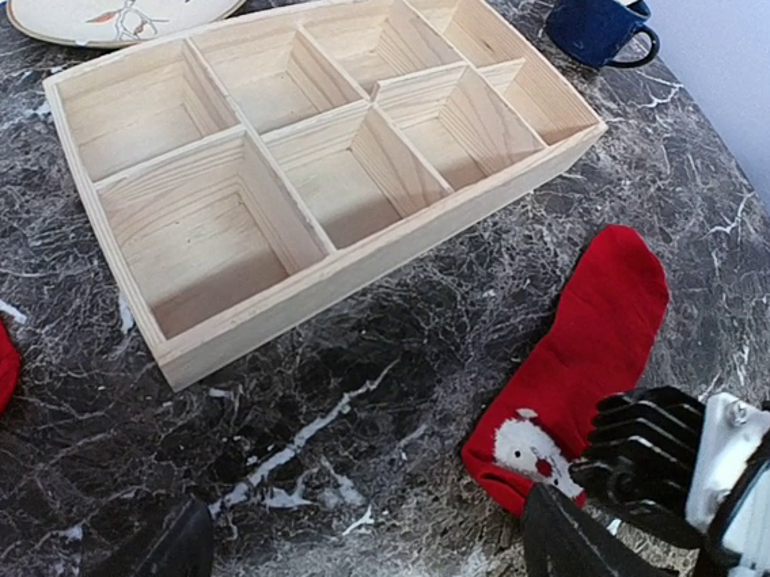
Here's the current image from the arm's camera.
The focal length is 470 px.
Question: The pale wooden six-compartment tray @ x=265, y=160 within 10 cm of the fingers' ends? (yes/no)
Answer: no

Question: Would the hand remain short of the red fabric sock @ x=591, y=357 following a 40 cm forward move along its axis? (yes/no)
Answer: no

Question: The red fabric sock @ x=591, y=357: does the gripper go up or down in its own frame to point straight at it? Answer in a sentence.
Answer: The gripper should go down.

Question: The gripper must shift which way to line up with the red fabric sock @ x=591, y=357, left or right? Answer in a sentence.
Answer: That's right.

